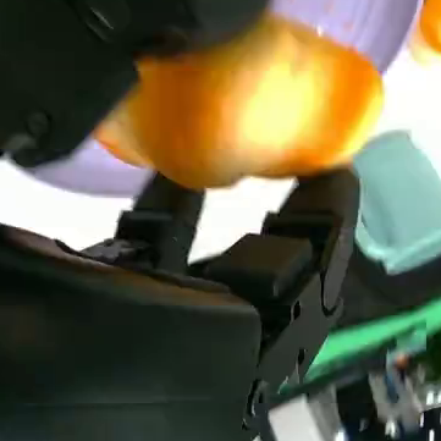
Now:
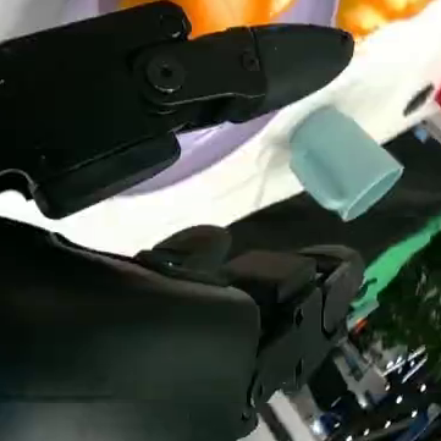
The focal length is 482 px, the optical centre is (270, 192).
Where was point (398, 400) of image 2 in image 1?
[430, 438]
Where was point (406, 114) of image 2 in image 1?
out of view
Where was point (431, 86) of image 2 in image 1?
out of view
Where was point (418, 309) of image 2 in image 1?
out of view
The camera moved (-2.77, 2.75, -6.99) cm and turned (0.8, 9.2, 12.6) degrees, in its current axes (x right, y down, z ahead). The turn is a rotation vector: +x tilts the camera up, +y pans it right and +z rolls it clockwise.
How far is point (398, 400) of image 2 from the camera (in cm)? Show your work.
Same point in image 1: (430, 438)
Lens distortion: small
Corrected for the turn = (430, 438) rotated by (-0.8, -9.2, -12.6) degrees = (397, 404)
Shift in y = 404 - 400 = 4 px, too small to triangulate
Depth ≈ 489.3 cm
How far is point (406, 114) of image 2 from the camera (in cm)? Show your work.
Same point in image 1: out of view, so can't triangulate
Depth ≈ 69.0 cm
